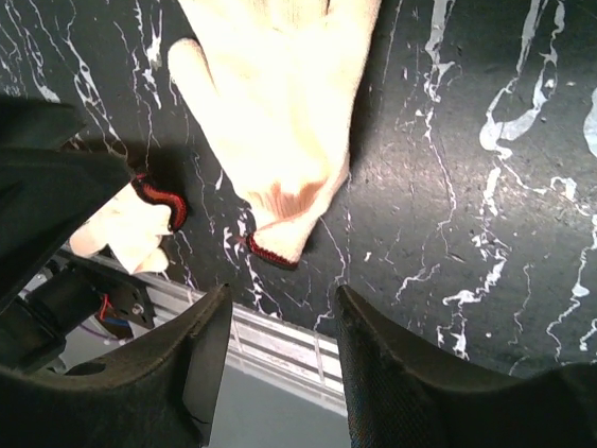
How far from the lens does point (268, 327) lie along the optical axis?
366mm

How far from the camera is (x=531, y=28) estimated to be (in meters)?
0.167

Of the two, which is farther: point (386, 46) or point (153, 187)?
point (153, 187)

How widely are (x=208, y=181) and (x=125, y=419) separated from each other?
0.863 feet

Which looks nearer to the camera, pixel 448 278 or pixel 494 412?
pixel 494 412

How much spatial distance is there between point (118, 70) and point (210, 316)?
25.1 centimetres

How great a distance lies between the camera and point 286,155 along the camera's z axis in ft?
0.811

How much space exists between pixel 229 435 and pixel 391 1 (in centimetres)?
53.2

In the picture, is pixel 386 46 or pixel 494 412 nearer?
pixel 494 412

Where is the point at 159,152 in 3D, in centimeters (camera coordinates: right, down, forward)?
(-10.6, -5.4, 31.6)

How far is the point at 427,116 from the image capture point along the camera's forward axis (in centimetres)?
20.4

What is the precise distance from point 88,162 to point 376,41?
13.8 cm

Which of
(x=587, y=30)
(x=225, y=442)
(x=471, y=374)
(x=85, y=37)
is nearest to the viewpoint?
(x=471, y=374)

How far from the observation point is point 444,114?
200 mm

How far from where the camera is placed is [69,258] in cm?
48.1

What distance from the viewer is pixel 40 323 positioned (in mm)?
415

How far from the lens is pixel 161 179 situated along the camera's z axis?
1.088ft

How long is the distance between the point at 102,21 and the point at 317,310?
0.252 m

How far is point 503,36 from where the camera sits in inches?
6.81

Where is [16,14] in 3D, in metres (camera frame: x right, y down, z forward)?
(-0.215, -0.159, 0.315)

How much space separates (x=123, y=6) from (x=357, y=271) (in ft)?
0.739

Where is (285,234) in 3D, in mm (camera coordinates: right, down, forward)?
(-8, 6, 255)

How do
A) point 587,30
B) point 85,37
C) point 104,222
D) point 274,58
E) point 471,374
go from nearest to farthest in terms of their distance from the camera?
point 471,374
point 587,30
point 274,58
point 85,37
point 104,222
